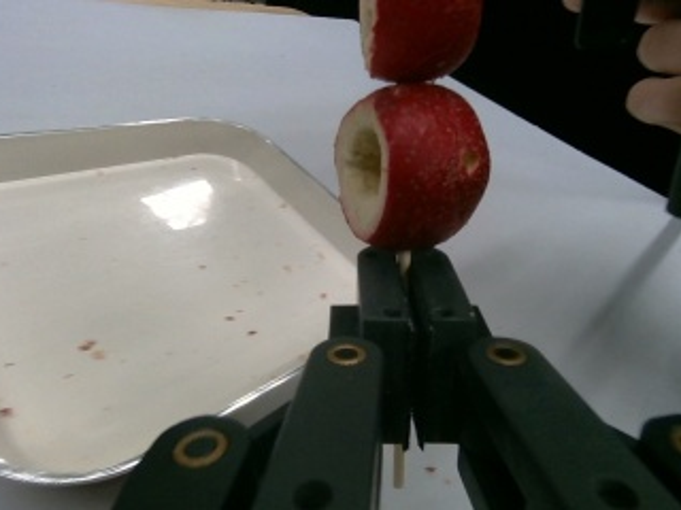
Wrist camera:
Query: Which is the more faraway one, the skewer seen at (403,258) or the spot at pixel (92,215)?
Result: the spot at pixel (92,215)
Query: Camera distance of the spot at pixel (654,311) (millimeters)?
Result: approximately 254 mm
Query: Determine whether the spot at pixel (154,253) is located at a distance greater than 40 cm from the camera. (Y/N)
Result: N
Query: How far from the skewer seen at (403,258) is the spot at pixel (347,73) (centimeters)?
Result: approximately 36.1 cm
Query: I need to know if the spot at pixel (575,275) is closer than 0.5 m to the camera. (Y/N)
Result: Y
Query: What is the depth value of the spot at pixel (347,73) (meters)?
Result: approximately 0.418 m
